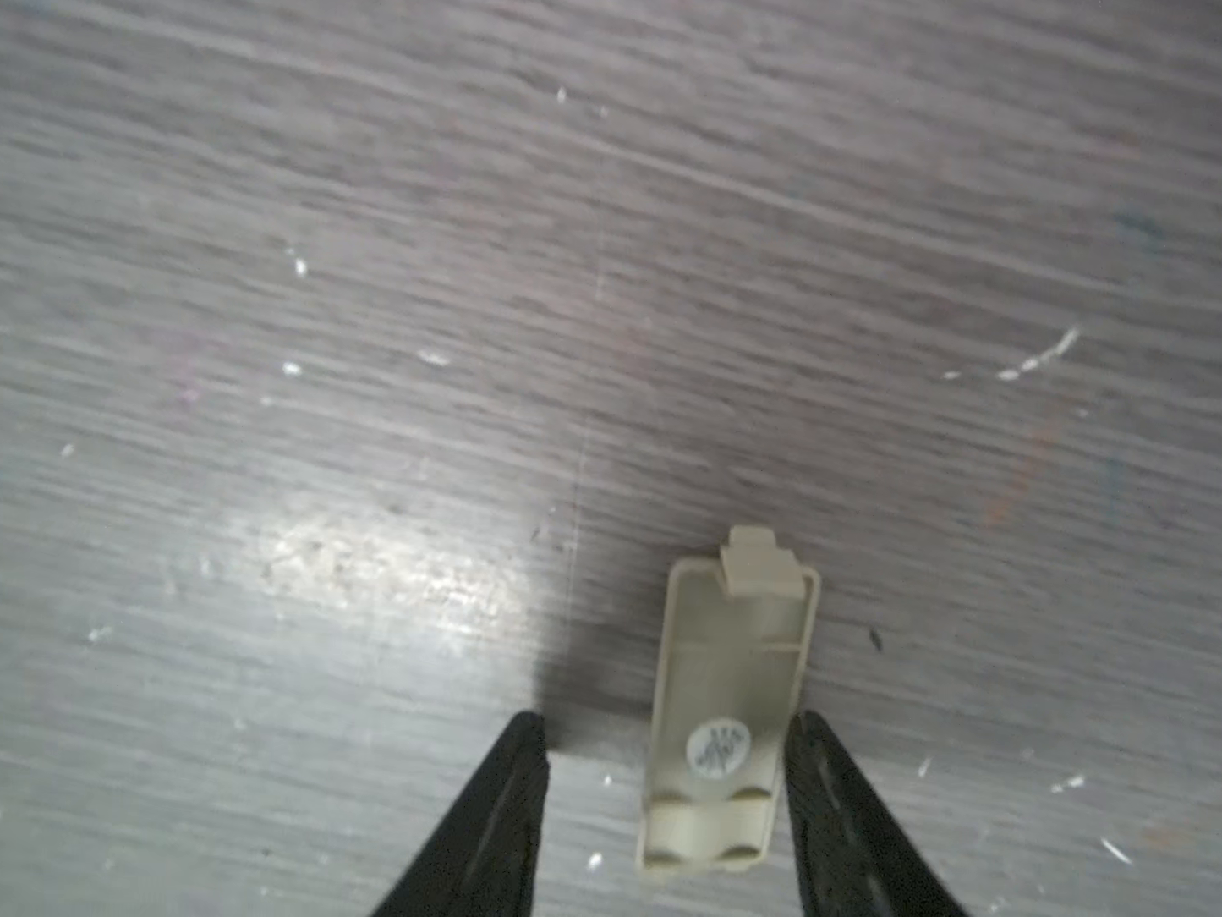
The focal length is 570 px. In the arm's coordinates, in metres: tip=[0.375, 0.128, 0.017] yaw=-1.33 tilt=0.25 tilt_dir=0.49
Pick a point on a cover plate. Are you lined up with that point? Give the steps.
Cover plate: at (731, 719)
Spot straight below the gripper: (663, 735)
Offset right in the picture ≈ 0.011 m
Offset up in the picture ≈ 0.003 m
Picture right, in the arm's axes = (cos(yaw), sin(yaw)) = (cos(-1.33), sin(-1.33)) = (0.238, -0.971)
Picture up, in the arm's axes = (-sin(yaw), cos(yaw)) = (0.971, 0.238)
Move = offset right × picture right + offset up × picture up = 0.011 × (0.238, -0.971) + 0.003 × (0.971, 0.238) = (0.006, -0.010) m
Target = tip + move = (0.375, 0.128) + (0.006, -0.010) = (0.381, 0.118) m
Length of the move = √(0.006² + (-0.010)²) = 0.012 m
Lined up (within 0.02 m)? 0.012 < 0.02, so yes
